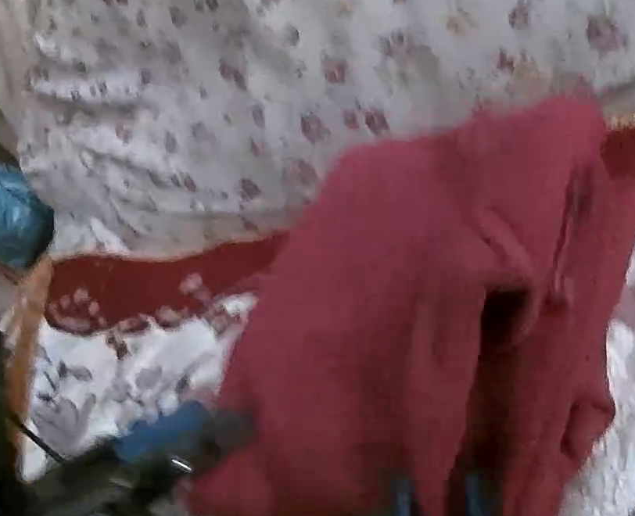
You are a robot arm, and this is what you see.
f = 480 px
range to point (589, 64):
28.3 cm
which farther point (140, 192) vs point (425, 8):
Point (140, 192)
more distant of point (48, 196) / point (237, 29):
Point (48, 196)
